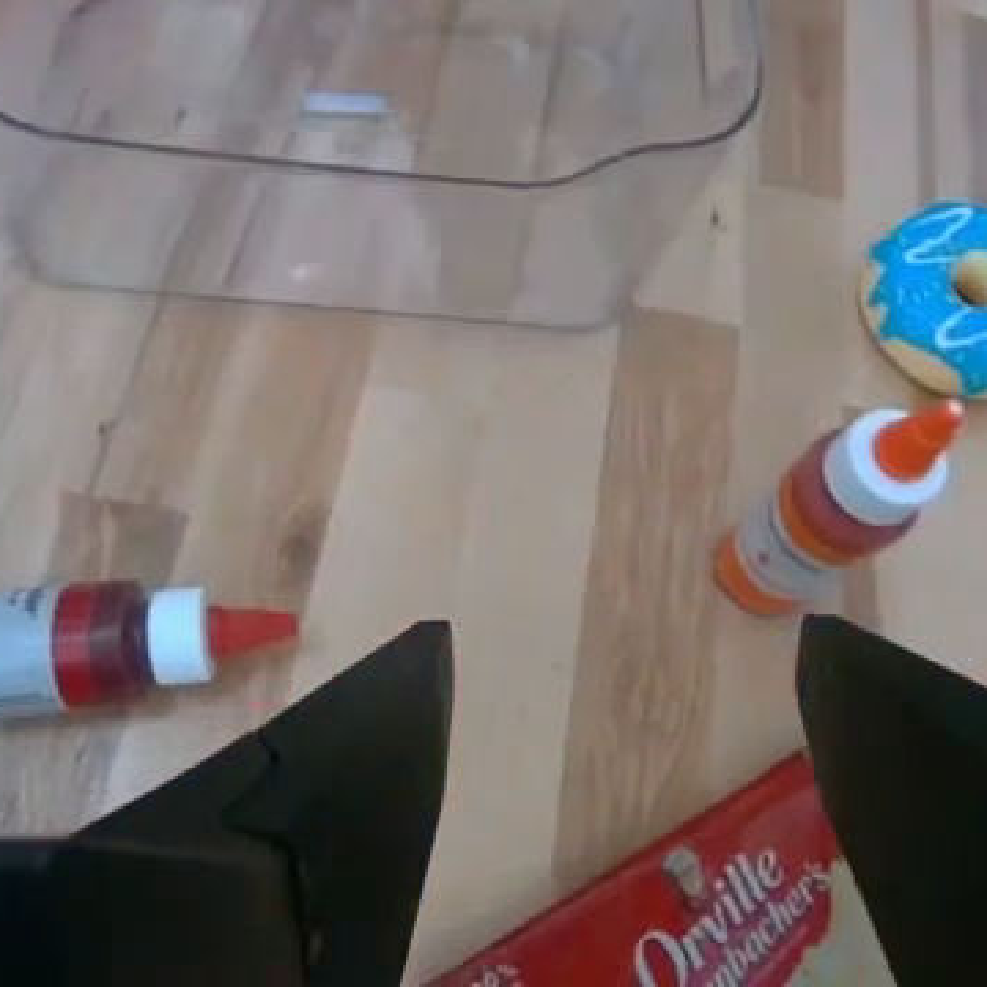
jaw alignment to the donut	6 inches right, 0 inches up.
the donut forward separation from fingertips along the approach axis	10 inches.
